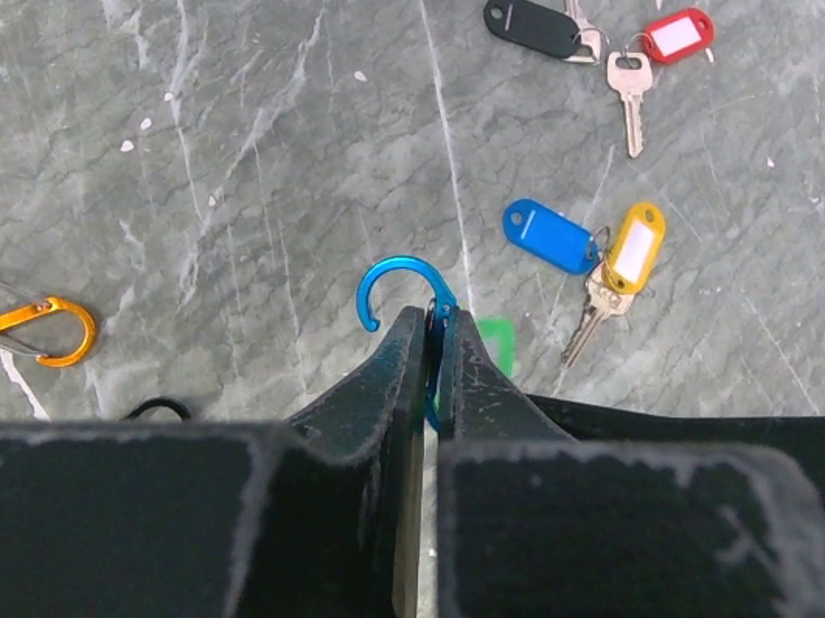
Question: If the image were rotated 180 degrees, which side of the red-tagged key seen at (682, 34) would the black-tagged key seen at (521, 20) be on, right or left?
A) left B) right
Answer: B)

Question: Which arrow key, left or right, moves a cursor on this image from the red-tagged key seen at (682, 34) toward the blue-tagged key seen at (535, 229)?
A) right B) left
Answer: B)

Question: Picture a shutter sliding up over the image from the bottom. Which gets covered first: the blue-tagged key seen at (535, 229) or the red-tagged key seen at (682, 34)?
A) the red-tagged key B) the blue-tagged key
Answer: B)

